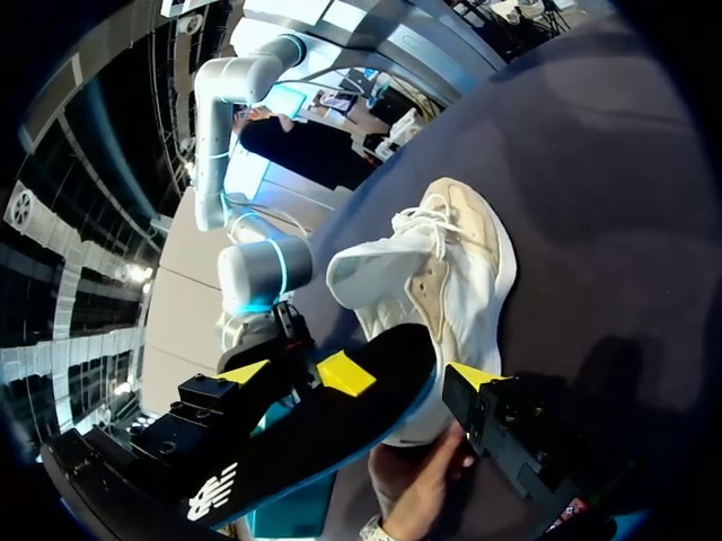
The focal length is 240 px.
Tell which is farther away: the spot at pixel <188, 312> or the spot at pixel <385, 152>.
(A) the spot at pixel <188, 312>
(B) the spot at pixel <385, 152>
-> B
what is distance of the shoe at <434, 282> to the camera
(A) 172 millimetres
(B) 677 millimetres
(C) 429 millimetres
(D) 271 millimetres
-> A
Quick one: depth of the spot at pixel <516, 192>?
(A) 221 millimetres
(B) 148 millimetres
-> A
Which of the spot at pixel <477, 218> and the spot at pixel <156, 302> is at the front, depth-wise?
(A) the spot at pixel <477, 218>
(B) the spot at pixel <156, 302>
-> A
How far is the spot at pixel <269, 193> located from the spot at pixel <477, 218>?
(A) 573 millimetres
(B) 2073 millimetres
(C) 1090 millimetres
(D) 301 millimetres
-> B
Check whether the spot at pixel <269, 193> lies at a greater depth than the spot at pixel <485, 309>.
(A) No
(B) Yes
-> B
